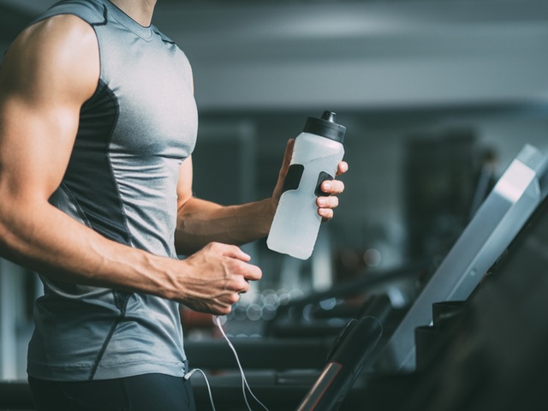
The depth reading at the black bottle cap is 1.74 metres.
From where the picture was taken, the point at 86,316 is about 1.63 metres away.
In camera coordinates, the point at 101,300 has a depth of 1.64 metres.
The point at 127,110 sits 1.61 metres from the camera.
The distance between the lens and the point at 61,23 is 1.56 metres.
